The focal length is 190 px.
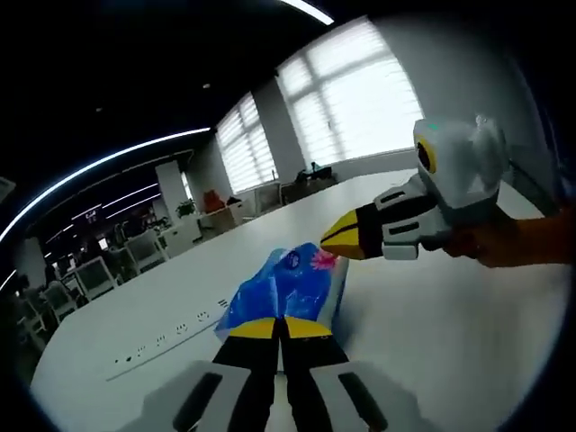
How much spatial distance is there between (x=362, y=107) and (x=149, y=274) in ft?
7.685

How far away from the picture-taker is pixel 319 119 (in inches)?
84.43

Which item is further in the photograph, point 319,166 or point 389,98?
point 319,166

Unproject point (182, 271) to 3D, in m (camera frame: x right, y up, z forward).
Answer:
(-0.314, -0.132, 0.517)

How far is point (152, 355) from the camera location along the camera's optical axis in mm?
181

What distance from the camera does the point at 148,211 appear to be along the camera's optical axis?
421.5 centimetres

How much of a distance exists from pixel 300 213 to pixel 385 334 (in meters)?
0.696

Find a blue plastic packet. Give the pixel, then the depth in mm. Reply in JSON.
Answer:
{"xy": [290, 288], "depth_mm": 148}

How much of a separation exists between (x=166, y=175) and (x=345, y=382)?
549.2 centimetres

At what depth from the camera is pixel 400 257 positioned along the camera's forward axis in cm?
14.4

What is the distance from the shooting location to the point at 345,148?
6.858 feet

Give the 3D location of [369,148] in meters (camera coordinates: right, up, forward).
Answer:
(0.969, 0.901, 1.866)

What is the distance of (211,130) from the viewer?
4044 millimetres

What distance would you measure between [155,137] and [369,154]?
3.852m

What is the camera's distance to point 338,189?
1.215m

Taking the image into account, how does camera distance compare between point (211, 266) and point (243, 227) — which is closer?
point (211, 266)

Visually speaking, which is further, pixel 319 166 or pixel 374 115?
pixel 319 166

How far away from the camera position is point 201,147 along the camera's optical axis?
15.146 feet
